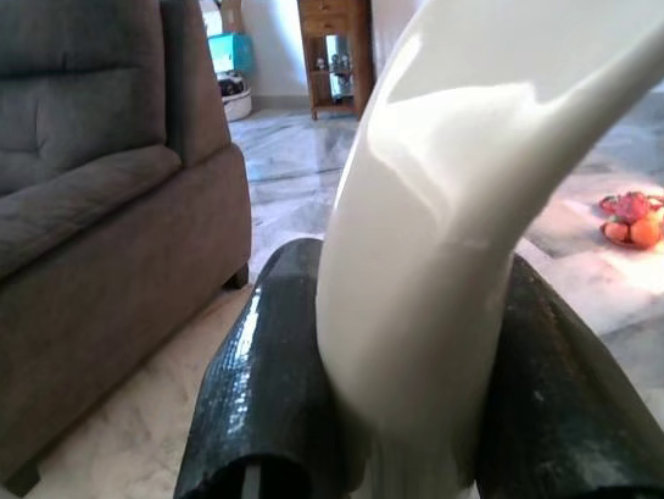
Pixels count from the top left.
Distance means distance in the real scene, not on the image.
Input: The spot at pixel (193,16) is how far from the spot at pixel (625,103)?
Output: 50.6 in.
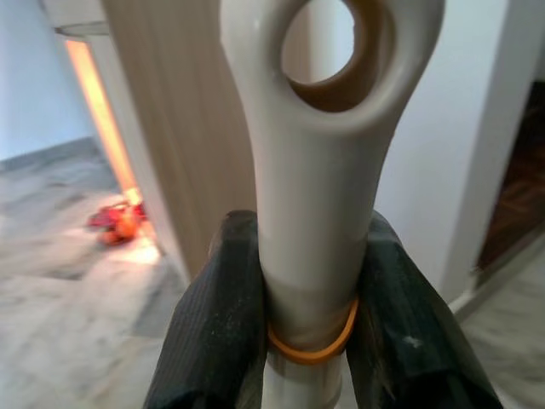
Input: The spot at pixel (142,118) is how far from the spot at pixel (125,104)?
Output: 4.6 in.
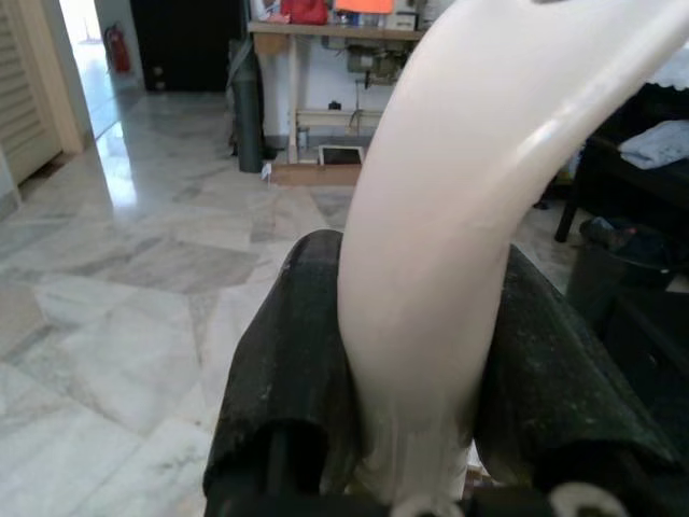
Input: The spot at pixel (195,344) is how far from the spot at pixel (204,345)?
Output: 0.9 in.
